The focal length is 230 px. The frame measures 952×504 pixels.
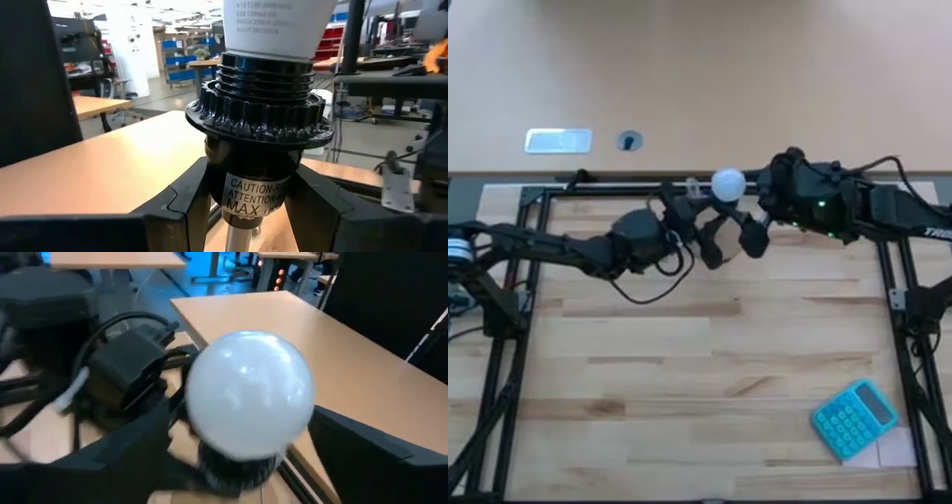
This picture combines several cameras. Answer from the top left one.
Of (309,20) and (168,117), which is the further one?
(168,117)

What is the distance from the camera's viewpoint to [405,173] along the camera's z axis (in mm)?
532

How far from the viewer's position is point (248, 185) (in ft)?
0.267

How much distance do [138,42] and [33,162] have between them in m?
4.832

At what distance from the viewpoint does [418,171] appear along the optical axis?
1.331ft

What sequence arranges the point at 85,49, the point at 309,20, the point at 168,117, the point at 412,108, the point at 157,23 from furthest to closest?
the point at 157,23, the point at 412,108, the point at 85,49, the point at 168,117, the point at 309,20

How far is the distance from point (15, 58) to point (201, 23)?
5.213m

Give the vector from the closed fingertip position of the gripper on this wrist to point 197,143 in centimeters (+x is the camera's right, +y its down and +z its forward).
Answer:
(-11.8, 3.9, 76.2)

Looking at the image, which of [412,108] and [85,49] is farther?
[412,108]

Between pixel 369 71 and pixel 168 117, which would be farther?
pixel 168 117

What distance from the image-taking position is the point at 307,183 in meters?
0.078

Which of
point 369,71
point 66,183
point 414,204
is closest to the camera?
point 414,204

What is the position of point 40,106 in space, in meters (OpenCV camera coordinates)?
(-0.736, -0.087, 0.888)

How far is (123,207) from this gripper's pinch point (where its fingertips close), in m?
0.516

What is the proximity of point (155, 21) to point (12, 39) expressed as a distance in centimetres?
530.4

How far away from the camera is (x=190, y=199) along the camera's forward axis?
0.216 ft

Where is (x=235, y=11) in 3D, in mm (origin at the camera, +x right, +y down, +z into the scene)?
(3, -37, 71)

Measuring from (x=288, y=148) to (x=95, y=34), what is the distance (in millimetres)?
2805

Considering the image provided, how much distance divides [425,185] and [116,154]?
0.879m

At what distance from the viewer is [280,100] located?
0.242 ft

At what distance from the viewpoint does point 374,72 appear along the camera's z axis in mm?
758

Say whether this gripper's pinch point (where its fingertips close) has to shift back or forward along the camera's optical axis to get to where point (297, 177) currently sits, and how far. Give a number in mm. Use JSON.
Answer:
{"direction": "back", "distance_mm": 26}

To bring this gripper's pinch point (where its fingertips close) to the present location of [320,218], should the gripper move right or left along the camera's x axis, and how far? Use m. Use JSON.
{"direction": "right", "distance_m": 0.018}

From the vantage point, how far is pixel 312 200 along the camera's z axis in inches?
2.83

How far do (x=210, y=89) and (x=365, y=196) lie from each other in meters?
0.533

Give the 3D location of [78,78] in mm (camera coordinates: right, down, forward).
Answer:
(-1470, -497, 2232)

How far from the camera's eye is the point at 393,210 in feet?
1.429
